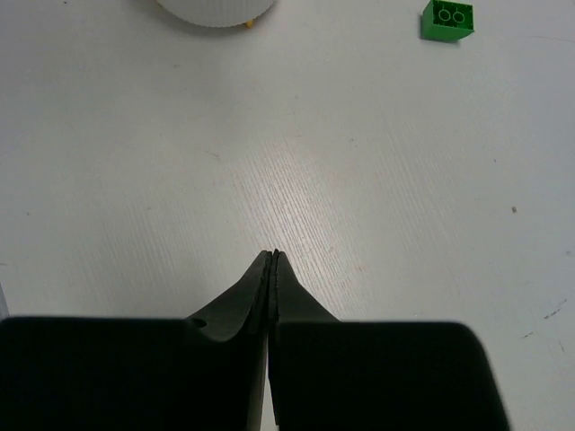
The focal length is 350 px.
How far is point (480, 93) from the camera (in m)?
0.385
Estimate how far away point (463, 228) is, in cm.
35.7
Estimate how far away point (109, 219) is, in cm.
31.4
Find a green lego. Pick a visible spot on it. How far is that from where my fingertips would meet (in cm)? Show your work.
Where the fingertips would meet: at (272, 260), depth ≈ 14.9 cm
Green lego: at (446, 20), depth ≈ 36.8 cm
Ahead = object depth - fingertip depth = 36.8 - 14.9 = 21.9 cm
Right of the fingertips ≈ 17.4 cm
Down from the fingertips ≈ -22.9 cm
Straight-line distance = √(ahead² + right² + down²) = √(21.9² + 17.4² + (-22.9)²) = 36.1 cm
